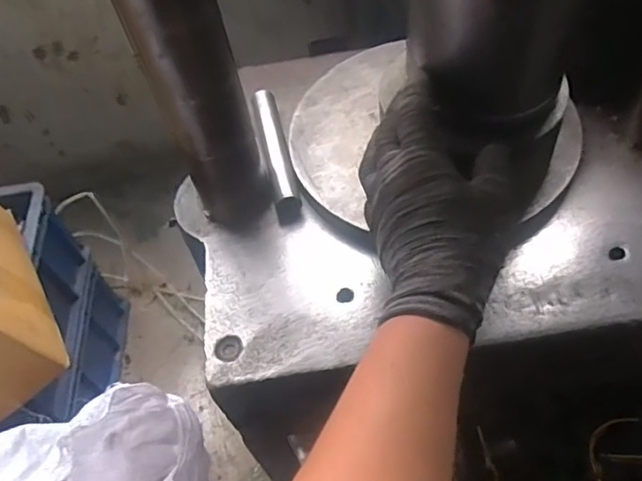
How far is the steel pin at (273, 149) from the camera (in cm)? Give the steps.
Opposite edges: (260, 90), (293, 223)
True span ≈ 13.0 cm
Span in pixels = √((293 − 260)² + (223 − 90)²) = 137 px
Focal length ≈ 570 px
Distance = focal length × true span ÷ span in pixels = 570 × 13.0 ÷ 137 = 54.1 cm
